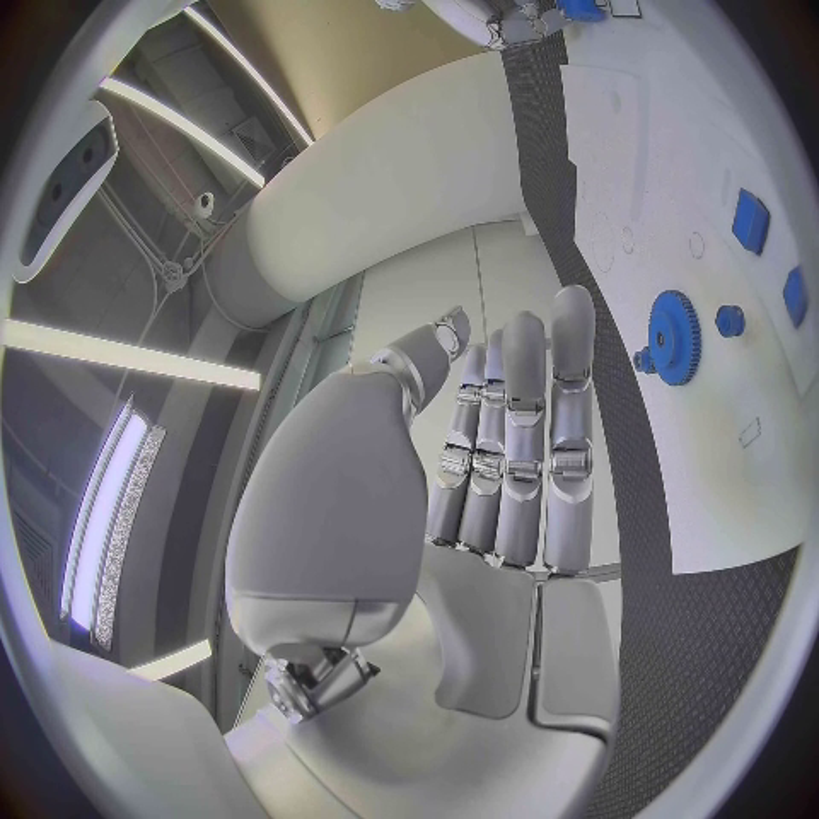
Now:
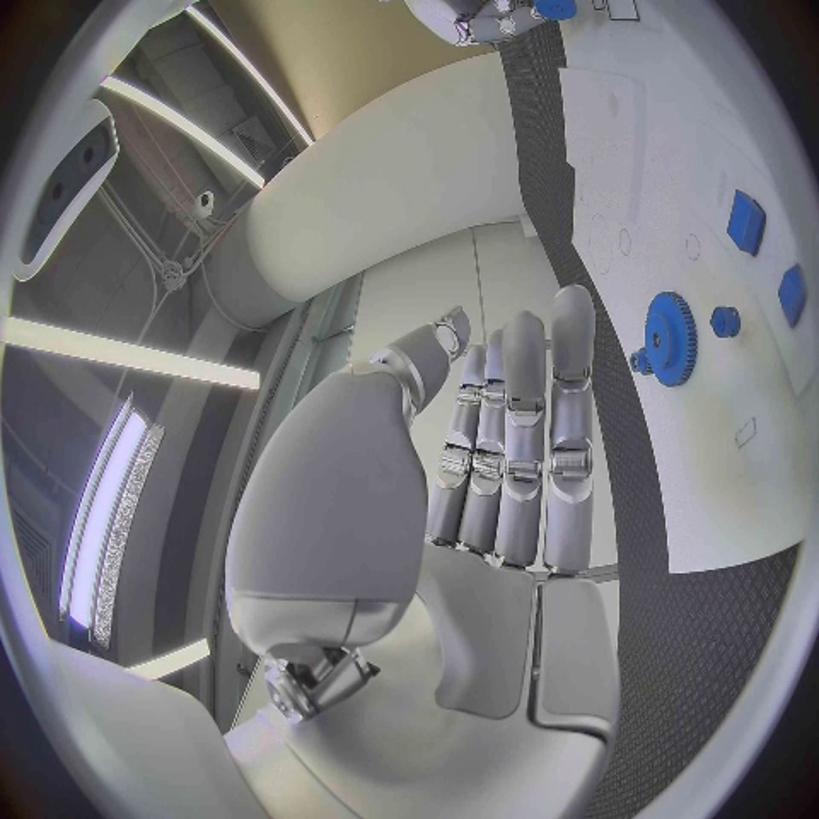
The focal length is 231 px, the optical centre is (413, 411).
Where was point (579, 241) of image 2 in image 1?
[581, 239]
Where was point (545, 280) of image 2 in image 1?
[546, 278]
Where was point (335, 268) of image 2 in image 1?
[335, 268]
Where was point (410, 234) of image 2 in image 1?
[410, 233]
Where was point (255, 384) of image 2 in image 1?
[254, 385]
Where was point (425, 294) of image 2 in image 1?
[426, 293]
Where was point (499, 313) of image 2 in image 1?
[500, 312]
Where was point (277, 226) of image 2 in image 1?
[277, 226]
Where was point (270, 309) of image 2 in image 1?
[271, 309]
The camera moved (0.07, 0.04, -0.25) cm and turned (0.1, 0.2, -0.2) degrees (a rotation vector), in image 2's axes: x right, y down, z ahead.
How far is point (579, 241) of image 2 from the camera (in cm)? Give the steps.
In image 1: (581, 239)
Lens distortion: too large to triangulate
Depth ≈ 24.6 cm
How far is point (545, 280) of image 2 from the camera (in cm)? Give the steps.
In image 1: (546, 278)
Lens distortion: too large to triangulate
Depth ≈ 107.7 cm
